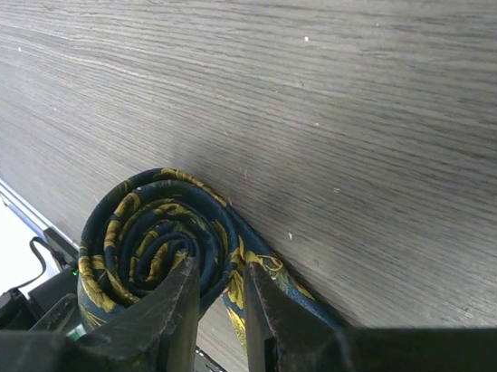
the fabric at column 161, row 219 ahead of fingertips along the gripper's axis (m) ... 0.032
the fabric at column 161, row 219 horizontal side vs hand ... left
